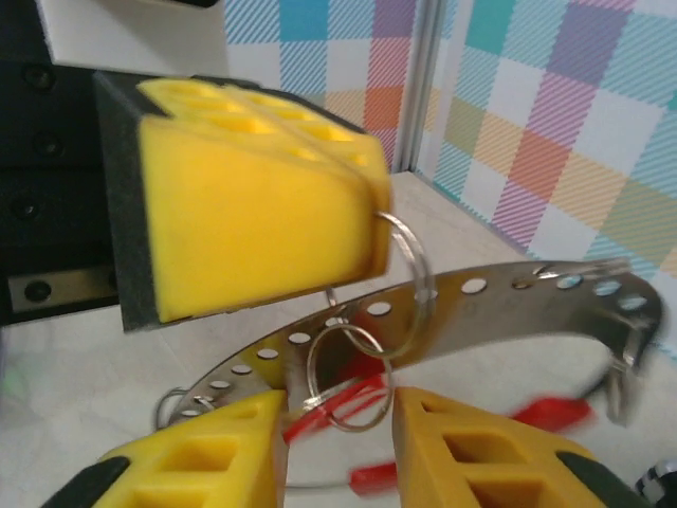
Looking at this photo, would you say the point at (x=133, y=126) is nearer to the camera than the point at (x=603, y=152)?
[A] Yes [B] No
=> [A] Yes
Of the two, the point at (x=249, y=74) and the point at (x=48, y=267), which is closest to the camera?
[A] the point at (x=249, y=74) [B] the point at (x=48, y=267)
=> [B] the point at (x=48, y=267)
How far from the point at (x=133, y=126) is the point at (x=249, y=74)?
[A] 1264 mm [B] 678 mm [C] 2353 mm
=> [B] 678 mm
